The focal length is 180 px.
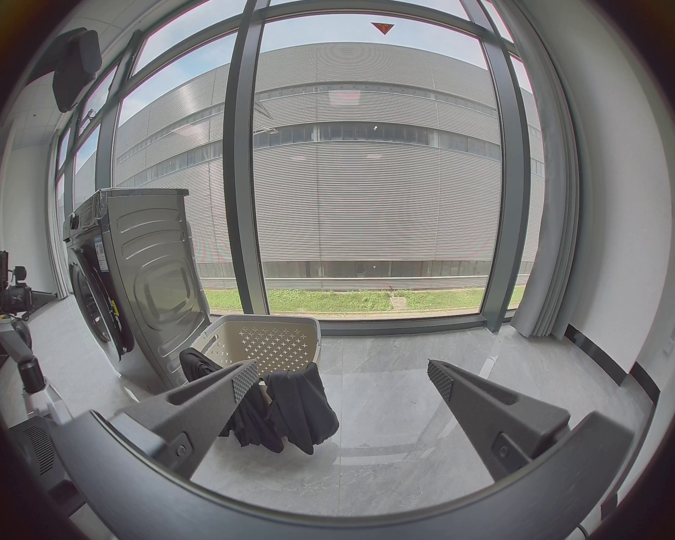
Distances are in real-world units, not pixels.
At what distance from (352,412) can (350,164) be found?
1.060 metres

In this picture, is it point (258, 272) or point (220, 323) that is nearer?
point (220, 323)

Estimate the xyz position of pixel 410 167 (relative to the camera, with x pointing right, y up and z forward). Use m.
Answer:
(0.358, 0.505, 0.796)

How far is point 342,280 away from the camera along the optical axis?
3.295ft

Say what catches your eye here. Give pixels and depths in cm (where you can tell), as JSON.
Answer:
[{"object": "curtain", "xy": [556, 211]}, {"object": "basket", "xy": [263, 342], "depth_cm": 62.4}]

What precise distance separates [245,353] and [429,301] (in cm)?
101.6

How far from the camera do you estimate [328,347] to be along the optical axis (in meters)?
0.933

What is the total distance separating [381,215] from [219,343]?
89.4 centimetres

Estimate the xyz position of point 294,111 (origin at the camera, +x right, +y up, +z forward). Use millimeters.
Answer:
(-212, 765, 699)

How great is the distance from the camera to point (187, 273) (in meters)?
0.641

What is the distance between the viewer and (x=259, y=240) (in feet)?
3.085

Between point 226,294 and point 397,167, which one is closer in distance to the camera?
point 397,167

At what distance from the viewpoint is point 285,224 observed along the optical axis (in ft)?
2.978

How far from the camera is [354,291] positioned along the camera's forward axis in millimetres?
1026

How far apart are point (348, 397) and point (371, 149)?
109.8 centimetres

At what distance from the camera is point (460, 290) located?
1017 mm

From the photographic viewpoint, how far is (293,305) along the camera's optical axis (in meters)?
1.064

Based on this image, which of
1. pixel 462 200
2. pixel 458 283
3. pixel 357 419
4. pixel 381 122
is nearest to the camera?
pixel 357 419
